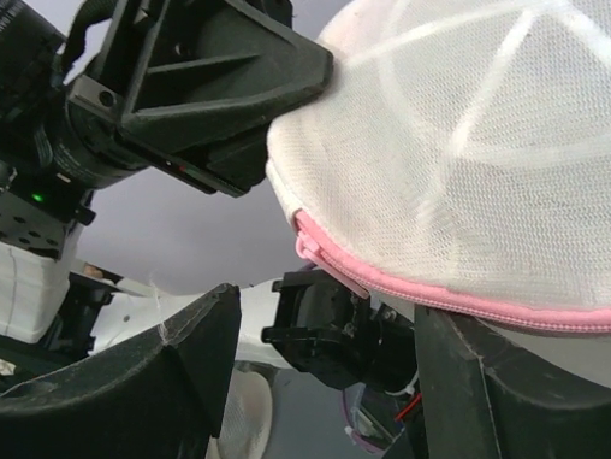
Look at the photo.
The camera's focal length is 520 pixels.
<question>What is the depth value of the surface at (209, 284)?</question>
<answer>around 79.3 cm</answer>
<question>depth from camera for the surface at (331, 443)</question>
<answer>around 56.9 cm</answer>
<question>From the camera's viewpoint, is the surface at (140, 329) closer in than the surface at (499, 364)?</question>
<answer>no</answer>
<question>Determine the distance from the surface at (599, 116) to the surface at (209, 284).</question>
<answer>around 72.8 cm</answer>
<question>what is distance of the surface at (599, 116) to the camera</question>
<answer>around 10.2 cm</answer>
